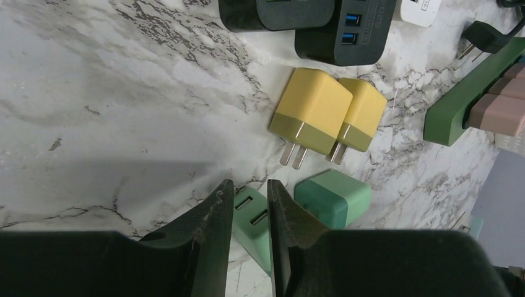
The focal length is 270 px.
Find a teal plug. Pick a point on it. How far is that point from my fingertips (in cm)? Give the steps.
Where the fingertips would meet: at (252, 185), depth ~ 14.9 cm
Teal plug: at (332, 195), depth ~ 19.2 cm
Ahead = object depth - fingertip depth = 19.2 - 14.9 = 4.3 cm
Right of the fingertips ~ 5.6 cm
Down from the fingertips ~ 1.2 cm
Total distance = sqrt(ahead**2 + right**2 + down**2) = sqrt(4.3**2 + 5.6**2 + 1.2**2) = 7.2 cm
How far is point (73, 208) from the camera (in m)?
0.122
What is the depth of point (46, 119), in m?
0.105
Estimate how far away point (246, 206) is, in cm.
16.5
